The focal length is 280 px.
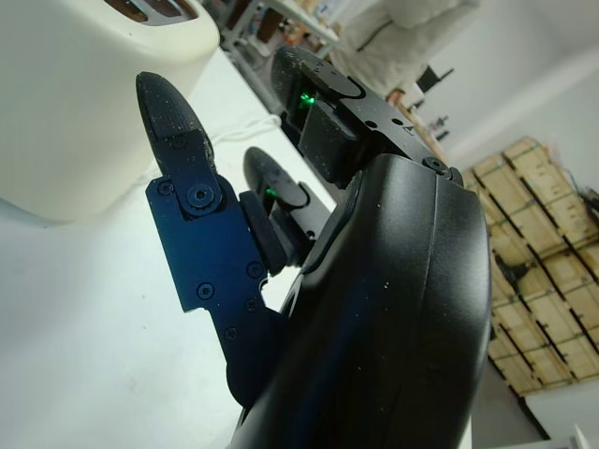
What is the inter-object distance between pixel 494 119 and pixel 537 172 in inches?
34.47

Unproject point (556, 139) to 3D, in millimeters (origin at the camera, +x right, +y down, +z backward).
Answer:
(2490, -761, -2598)

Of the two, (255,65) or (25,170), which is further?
(255,65)

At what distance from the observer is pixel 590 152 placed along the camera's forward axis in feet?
8.063

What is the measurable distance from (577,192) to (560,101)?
1030 mm

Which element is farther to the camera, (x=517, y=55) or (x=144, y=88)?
(x=517, y=55)

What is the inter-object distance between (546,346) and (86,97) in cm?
365.0

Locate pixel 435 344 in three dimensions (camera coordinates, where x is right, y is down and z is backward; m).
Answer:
(0.027, 0.023, -0.053)

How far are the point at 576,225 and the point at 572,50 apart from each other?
1.677 meters

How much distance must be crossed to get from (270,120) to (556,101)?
3.377 m

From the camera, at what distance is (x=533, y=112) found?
2.689 meters

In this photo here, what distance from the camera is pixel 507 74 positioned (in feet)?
9.029

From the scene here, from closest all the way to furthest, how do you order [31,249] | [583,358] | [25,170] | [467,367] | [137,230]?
[467,367] → [25,170] → [31,249] → [137,230] → [583,358]

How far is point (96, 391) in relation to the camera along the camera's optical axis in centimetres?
17.6

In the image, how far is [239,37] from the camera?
247.4 cm

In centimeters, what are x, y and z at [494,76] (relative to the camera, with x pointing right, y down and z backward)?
(203.8, -145.1, -279.7)

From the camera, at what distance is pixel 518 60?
2689 millimetres

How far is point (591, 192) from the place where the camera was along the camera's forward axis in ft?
7.116

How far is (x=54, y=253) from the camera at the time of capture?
199 mm

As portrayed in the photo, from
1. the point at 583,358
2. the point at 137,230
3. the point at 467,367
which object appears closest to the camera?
the point at 467,367

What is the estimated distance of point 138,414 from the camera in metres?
0.185

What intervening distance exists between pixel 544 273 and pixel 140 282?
321.7cm
